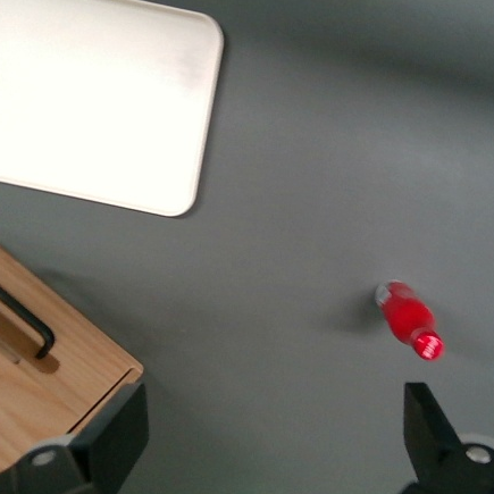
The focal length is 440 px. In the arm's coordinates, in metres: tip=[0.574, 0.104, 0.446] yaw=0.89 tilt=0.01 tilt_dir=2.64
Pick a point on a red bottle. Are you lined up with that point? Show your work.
Red bottle: pixel (412, 324)
Where the gripper would land: (293, 239)
Gap right in the picture ~ 0.129 m
Gap up in the picture ~ -0.077 m
Picture right, in the arm's axes = (cos(yaw), sin(yaw)) = (cos(0.89), sin(0.89)) = (0.629, 0.777)
Picture up, in the arm's axes = (-sin(yaw), cos(yaw)) = (-0.777, 0.629)
Move = gap right * picture right + gap up * picture up = 0.129 * (0.629, 0.777) + (-0.077) * (-0.777, 0.629) = (0.141, 0.052) m
New position = tip + move = (0.574, 0.104) + (0.141, 0.052) = (0.715, 0.156) m
Distance to move = sqrt(0.141**2 + 0.052**2) = 0.150 m
Lined up (within 0.02 m)? 0.150 >= 0.02, so no
